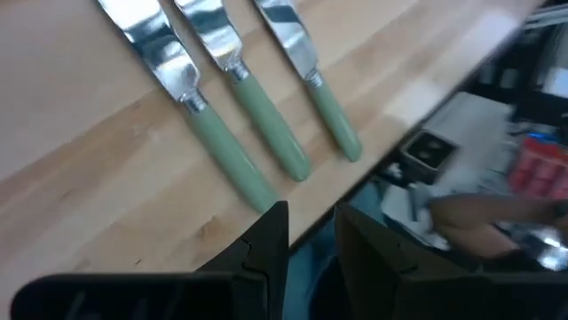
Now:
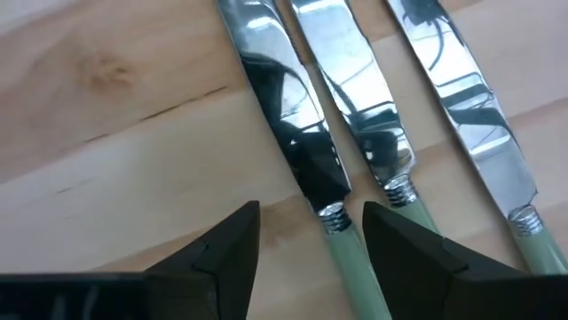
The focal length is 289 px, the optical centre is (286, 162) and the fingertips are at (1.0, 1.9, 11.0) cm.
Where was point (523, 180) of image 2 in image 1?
[309, 51]
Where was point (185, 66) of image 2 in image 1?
out of view
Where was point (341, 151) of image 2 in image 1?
[186, 45]
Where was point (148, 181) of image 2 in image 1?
out of view
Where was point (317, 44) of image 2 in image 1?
out of view
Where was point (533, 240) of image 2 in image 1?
[320, 92]
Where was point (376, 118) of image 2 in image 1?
[208, 12]
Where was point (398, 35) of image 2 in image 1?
out of view
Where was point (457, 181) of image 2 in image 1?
[272, 58]
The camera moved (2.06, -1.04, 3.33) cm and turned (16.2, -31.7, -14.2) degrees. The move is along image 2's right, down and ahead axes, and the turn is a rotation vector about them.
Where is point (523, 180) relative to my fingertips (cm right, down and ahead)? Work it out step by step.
Same point in image 1: (309, 51)
Lens distortion: small
Without the rotation = (309, 51) rotated by (-16.2, 31.7, 14.2) degrees = (512, 156)
Shift in y = 156 − 180 = -24 px
Pixels from centre = 156 − 162 = -6 px
Depth = (focal length × move down − pixels from centre × move ahead) ÷ shift = (289 × (-1.04) − (-6) × 3.33) ÷ (-24) = (-300.56 − (-19.98)) ÷ (-24) = -280.58 ÷ (-24) = 11.7 cm
Right of the camera = (x − centre x) × depth ÷ focal length = (523 − 286) × 11.7 ÷ 289 = 9.6 cm
Down from the camera = (y − centre y) × depth ÷ focal length = (180 − 162) × 11.7 ÷ 289 = 0.7 cm
Offset = (right, down, depth) − fingertips = (9.6, 0.7, 11.7) − (1.0, 1.9, 11.0) = (8.6, -1.2, 0.7) cm
Between the fingers? no
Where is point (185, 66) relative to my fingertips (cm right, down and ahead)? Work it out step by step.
Same point in image 1: out of view, so can't triangulate
Depth by eye ≈ 9.4 cm
Right of the camera = (x − centre x) × depth ÷ focal length = (185 − 286) × 9.4 ÷ 289 = -3.3 cm
Down from the camera = (y − centre y) × depth ÷ focal length = (66 − 162) × 9.4 ÷ 289 = -3.1 cm
Offset = (right, down, depth) − fingertips = (-3.3, -3.1, 9.4) − (1.0, 1.9, 11.0) = (-4.3, -5.0, -1.6) cm
Between the fingers? no
